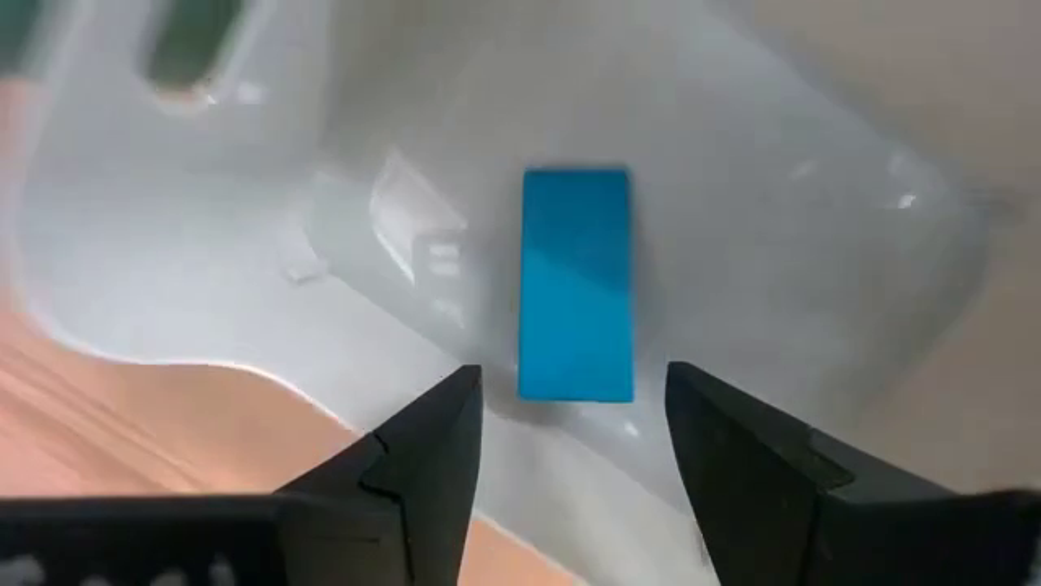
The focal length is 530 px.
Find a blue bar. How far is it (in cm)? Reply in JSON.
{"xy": [578, 282], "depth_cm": 13.7}
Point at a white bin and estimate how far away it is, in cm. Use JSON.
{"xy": [814, 196], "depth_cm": 14.6}
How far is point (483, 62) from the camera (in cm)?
14.7
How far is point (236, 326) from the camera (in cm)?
16.9
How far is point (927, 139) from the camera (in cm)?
13.9
